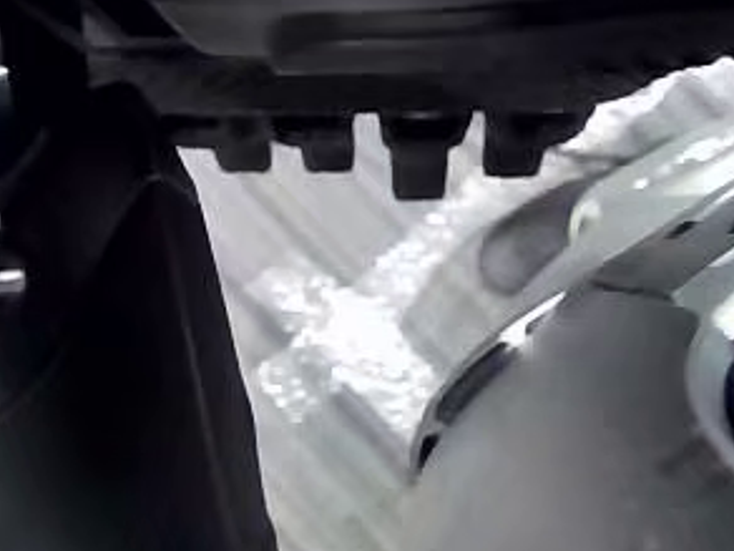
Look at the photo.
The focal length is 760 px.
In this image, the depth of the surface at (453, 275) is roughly 62.6 centimetres.
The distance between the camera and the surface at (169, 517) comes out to 6.5 centimetres.
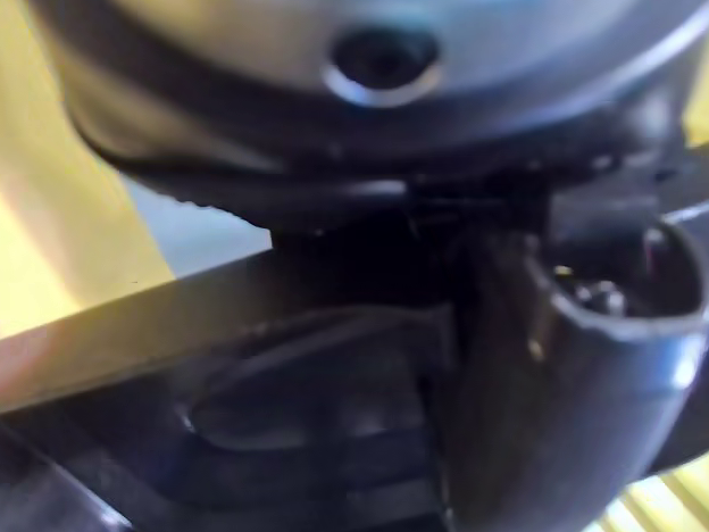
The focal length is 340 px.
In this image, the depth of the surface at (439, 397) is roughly 7.3 centimetres.
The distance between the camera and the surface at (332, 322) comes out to 6.9 centimetres.
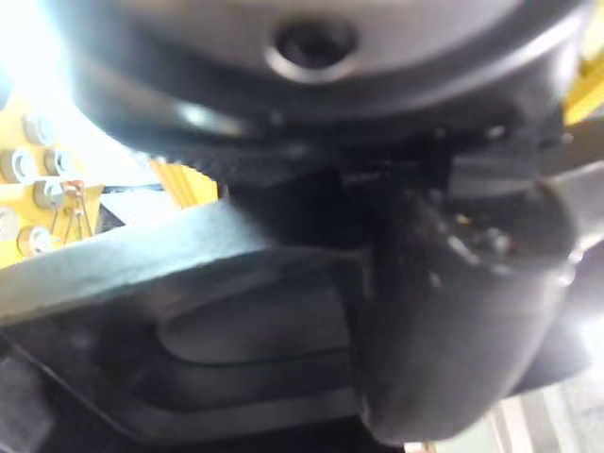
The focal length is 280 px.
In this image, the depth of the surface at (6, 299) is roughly 7.2 centimetres.
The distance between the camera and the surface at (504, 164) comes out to 4.5 centimetres.
